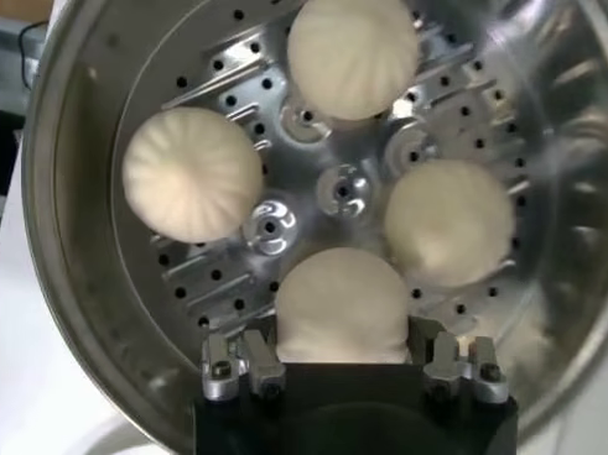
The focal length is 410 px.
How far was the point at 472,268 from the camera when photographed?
0.716ft

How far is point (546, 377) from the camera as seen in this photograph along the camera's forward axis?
0.200m

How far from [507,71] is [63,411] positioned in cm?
48.5

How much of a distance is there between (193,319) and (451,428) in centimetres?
17.3

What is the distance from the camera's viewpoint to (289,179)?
0.837 ft

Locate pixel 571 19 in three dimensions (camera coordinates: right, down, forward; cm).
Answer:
(13.3, -10.4, 19.5)

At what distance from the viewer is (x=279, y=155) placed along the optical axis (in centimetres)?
25.5

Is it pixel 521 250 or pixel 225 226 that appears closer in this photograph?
pixel 225 226

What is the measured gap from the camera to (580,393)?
19.3 centimetres

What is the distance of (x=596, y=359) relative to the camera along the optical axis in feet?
0.630

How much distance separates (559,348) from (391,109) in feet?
0.543

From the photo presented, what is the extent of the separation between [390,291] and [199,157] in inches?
4.96

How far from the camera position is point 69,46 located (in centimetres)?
18.6

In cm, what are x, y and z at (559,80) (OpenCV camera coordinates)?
(14.6, -8.4, 22.4)

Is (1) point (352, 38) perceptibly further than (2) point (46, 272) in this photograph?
Yes

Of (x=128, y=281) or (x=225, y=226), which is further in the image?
(x=128, y=281)

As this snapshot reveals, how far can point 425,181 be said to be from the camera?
22.3 cm
